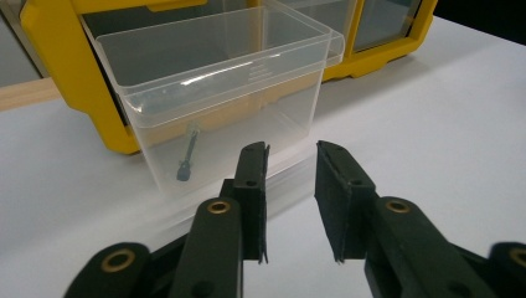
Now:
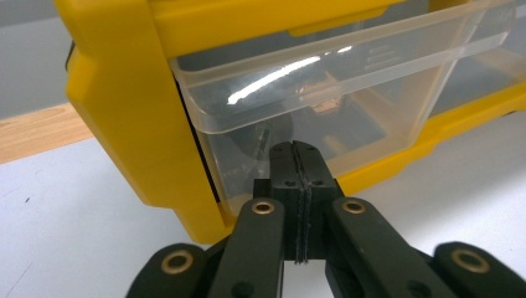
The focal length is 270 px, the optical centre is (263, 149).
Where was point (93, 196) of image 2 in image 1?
[29, 145]
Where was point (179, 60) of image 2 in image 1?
[83, 17]
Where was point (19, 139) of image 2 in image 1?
out of view
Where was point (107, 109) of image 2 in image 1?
[44, 36]
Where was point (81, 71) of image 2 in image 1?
[29, 14]
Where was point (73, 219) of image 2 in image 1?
[12, 159]
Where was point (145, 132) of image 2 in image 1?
[67, 54]
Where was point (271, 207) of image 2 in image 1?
on the gripper
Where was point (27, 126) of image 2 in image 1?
out of view
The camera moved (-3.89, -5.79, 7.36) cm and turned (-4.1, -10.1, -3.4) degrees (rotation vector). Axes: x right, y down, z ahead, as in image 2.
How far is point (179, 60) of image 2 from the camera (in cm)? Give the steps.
Match in image 1: (83, 17)
Lens distortion: small
Without the rotation = (83, 17) rotated by (4.1, 10.1, 3.4) degrees = (148, -3)
Disparity in y = -3 - 60 = -63 px
Pixels from centre = -3 - 149 = -152 px
Depth = (focal length * move down - pixels from centre * move ahead) / disparity = (270 * (-5.79) - (-152) * 7.36) / (-63) = (-1563.3 - (-1118.72)) / (-63) = -444.58 / (-63) = 7.1 cm
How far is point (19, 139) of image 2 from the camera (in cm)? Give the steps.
Match in image 1: out of view, so can't triangulate
Estimated depth: about 24.8 cm
